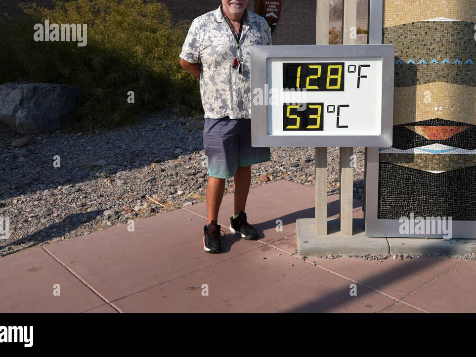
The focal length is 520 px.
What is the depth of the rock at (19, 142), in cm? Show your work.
Endpoints: (11, 145), (30, 139)
Actual size ≈ 30.2 cm
Size in pixels = √((30 - 11)² + (145 - 139)²) = 20 px
Depth = focal length × actual size / size in pixels = 520 × 30.2 / 20 = 785.2 cm
